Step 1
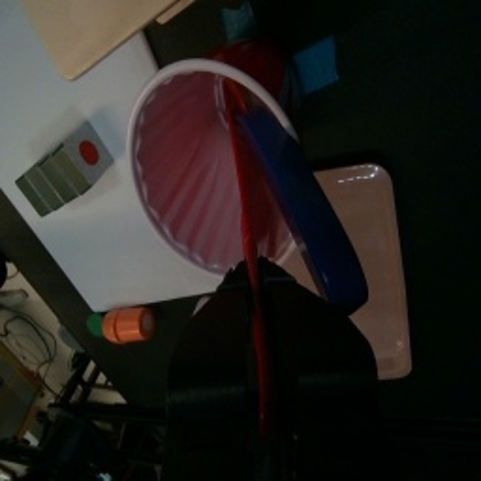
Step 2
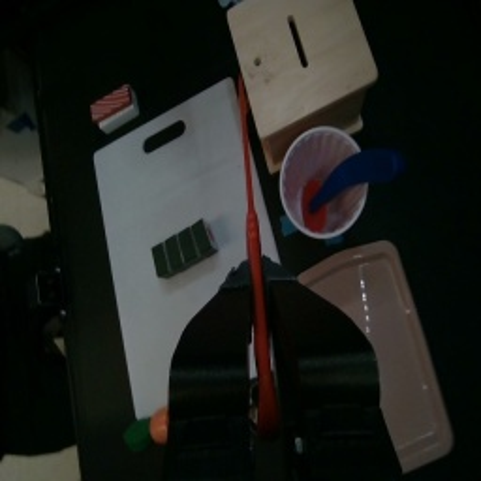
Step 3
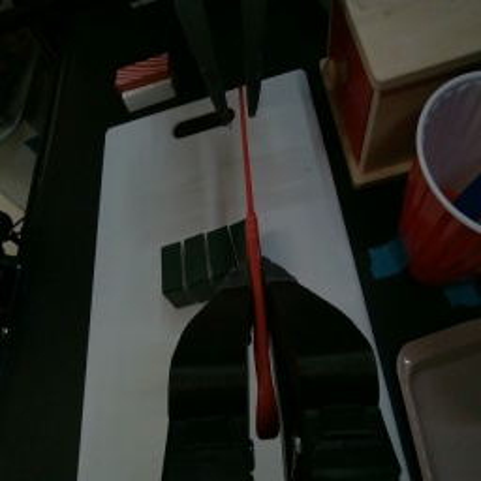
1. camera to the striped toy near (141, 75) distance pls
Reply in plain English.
The striped toy near (141, 75) is at a depth of 0.396 meters.
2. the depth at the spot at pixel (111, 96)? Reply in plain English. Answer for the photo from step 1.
The estimated depth of the spot at pixel (111, 96) from the camera is 0.277 meters.
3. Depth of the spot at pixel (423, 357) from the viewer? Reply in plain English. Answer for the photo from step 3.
Measured from the camera, the spot at pixel (423, 357) is 0.239 meters away.
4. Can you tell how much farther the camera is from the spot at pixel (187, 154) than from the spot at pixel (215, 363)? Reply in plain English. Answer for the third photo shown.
The spot at pixel (187, 154) sits deeper in the scene than the spot at pixel (215, 363), by 0.300 meters.
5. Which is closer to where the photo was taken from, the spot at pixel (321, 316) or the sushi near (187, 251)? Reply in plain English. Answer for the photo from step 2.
Looking at the spot at pixel (321, 316) and the sushi near (187, 251), what sits nearer the lens is the spot at pixel (321, 316).
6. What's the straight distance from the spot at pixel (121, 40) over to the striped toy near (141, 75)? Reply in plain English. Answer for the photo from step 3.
The Euclidean distance from the spot at pixel (121, 40) to the striped toy near (141, 75) measures 0.147 meters.
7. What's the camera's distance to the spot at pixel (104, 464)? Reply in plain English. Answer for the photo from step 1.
Judging by eye, the spot at pixel (104, 464) is 0.729 meters from the camera.
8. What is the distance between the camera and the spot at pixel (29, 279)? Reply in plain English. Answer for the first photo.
Along the camera's viewing axis, the spot at pixel (29, 279) is 0.487 meters out.
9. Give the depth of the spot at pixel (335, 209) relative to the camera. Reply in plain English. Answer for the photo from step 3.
The range from the camera to the spot at pixel (335, 209) is 0.309 meters.
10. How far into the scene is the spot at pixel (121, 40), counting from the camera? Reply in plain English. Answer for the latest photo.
The z-distance from the camera to the spot at pixel (121, 40) is 0.493 meters.
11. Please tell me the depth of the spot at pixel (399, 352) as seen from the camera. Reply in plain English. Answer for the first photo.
The depth of the spot at pixel (399, 352) is 0.337 meters.
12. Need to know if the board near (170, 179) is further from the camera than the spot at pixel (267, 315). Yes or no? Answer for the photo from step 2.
Yes
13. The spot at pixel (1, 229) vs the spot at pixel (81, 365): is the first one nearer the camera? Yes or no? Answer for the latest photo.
No
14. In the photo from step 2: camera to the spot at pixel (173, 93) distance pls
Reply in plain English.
Measured from the camera, the spot at pixel (173, 93) is 0.530 meters away.
